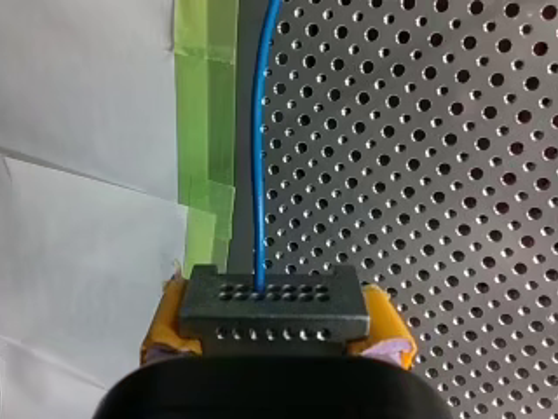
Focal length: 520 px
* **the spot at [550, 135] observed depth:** 33.0 cm.
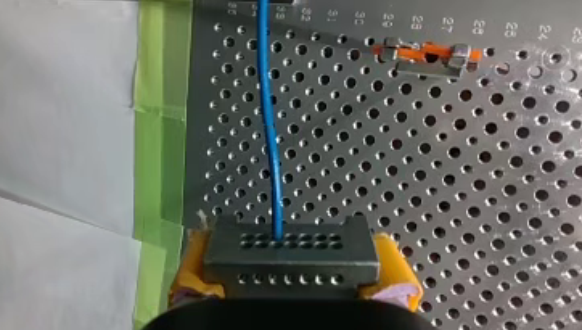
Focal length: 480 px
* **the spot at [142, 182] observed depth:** 43.4 cm.
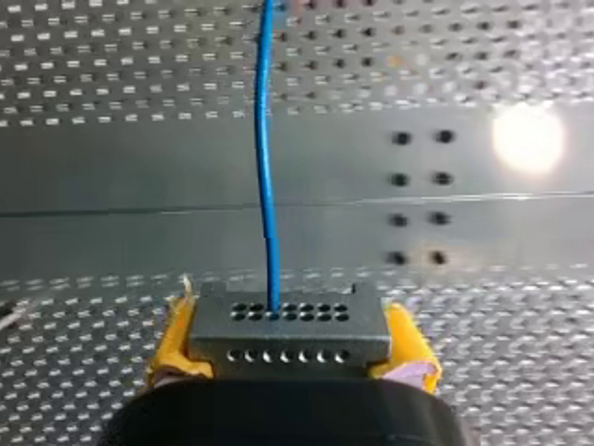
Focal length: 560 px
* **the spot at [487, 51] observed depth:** 39.9 cm.
